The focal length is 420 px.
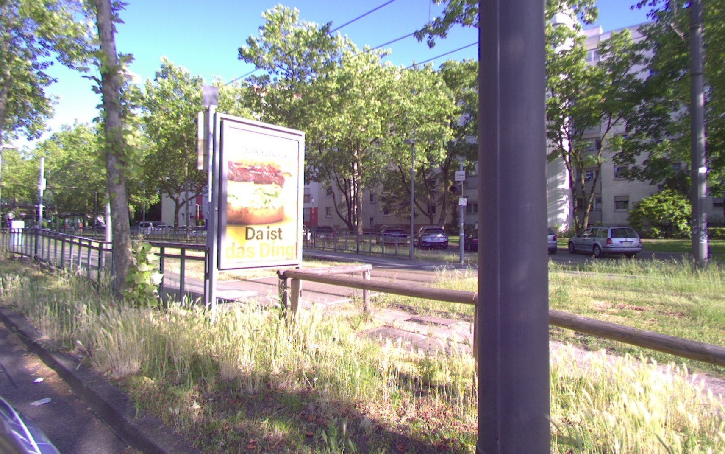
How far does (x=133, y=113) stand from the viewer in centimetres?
552

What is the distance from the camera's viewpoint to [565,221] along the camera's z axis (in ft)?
122

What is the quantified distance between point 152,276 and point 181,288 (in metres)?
3.79

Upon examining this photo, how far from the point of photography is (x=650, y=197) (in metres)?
36.8

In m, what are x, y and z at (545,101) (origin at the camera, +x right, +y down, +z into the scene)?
(0.84, -0.56, 1.93)

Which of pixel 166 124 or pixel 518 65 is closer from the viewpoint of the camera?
pixel 518 65

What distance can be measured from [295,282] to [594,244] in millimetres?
16107

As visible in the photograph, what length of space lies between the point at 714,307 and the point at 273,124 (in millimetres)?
6942

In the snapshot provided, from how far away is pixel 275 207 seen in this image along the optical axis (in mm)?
5927

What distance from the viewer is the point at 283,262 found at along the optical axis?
6.00 m

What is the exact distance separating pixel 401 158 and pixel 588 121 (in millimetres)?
13266

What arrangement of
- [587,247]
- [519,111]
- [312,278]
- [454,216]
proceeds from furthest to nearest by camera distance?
[454,216] > [587,247] > [312,278] > [519,111]

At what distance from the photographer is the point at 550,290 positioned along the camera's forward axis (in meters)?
8.92

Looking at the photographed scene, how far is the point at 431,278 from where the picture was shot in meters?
11.2

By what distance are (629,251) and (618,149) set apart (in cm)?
1657

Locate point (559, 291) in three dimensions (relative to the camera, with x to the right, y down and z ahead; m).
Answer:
(3.68, 1.17, 7.99)

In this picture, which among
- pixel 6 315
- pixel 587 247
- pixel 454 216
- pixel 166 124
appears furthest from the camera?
pixel 454 216

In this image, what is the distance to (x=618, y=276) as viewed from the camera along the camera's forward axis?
9960mm

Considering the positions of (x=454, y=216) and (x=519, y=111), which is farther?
(x=454, y=216)

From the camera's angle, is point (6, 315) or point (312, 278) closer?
point (6, 315)

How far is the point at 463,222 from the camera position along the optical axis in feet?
154

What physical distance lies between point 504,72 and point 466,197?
46.2m

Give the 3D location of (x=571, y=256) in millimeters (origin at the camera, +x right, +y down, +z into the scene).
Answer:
(10614, 1430, 21636)
